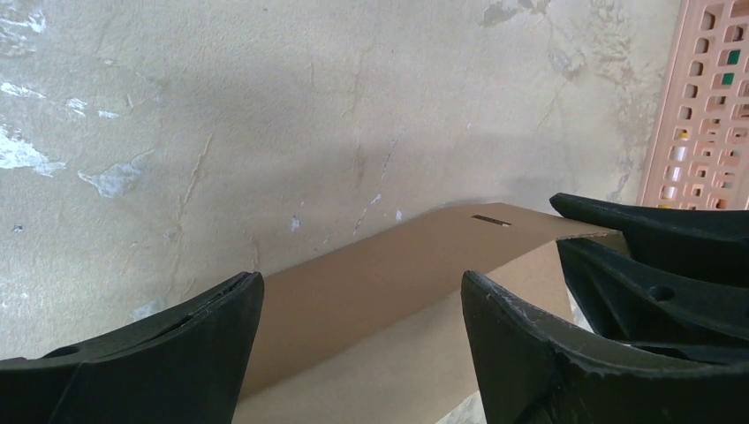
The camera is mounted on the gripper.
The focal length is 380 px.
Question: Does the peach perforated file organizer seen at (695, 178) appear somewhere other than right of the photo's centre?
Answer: No.

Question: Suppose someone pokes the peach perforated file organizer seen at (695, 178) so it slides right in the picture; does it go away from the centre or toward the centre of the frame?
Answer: Away from the centre.

